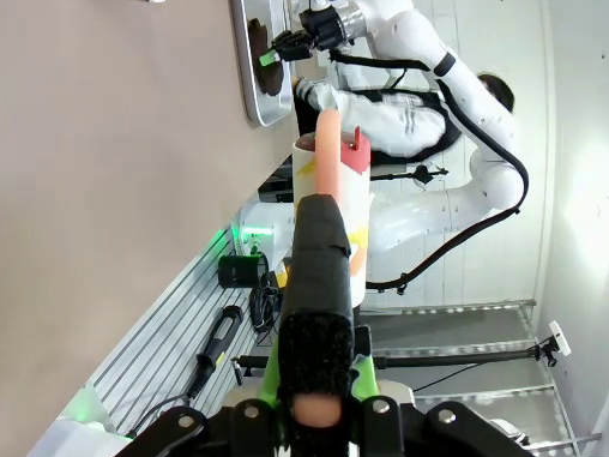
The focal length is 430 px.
From this vantage point, how far off is the spot at pixel column 516, row 341? Answer: roughly 395cm
Does the spot at pixel column 403, row 304 sit beyond the 920cm mark from the camera? Answer: no
camera distance: the spot at pixel column 122, row 176 less than the spot at pixel column 227, row 94? Answer: yes
